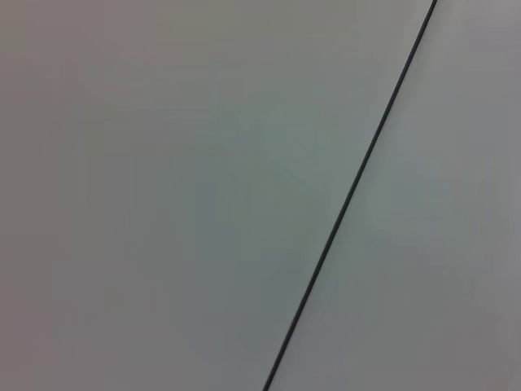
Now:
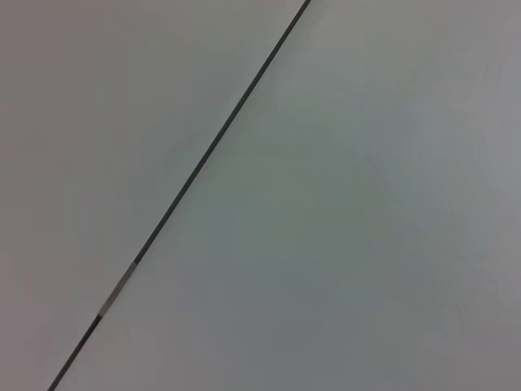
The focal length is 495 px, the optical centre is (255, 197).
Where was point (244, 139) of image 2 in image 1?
[344, 275]
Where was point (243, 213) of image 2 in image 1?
[358, 354]
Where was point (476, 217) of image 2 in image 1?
out of view
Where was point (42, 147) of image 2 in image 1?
[155, 317]
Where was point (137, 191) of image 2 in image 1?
[248, 346]
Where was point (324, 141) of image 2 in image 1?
[428, 264]
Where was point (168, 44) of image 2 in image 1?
[257, 197]
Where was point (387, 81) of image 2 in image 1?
[482, 191]
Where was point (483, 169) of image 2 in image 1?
out of view
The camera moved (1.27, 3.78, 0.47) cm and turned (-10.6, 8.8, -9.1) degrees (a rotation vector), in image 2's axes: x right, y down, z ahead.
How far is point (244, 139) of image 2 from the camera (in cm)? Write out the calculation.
Same point in image 1: (344, 275)
Lens distortion: small
Without the rotation = (344, 275) rotated by (10.6, -8.8, 9.1) degrees = (261, 189)
Parallax in y = 189 - 139 = 50 px
Pixels from centre = 189 - 197 = -8 px
Depth = (focal length × move down - pixels from centre × move ahead) / parallax = (495 × 3.78 - (-8) × 0.47) / 50 = (1871.1 - (-3.76)) / 50 = 1874.86 / 50 = 37.5 cm
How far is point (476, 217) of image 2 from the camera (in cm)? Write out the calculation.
Same point in image 1: out of view, so can't triangulate
Depth ≈ 38.7 cm
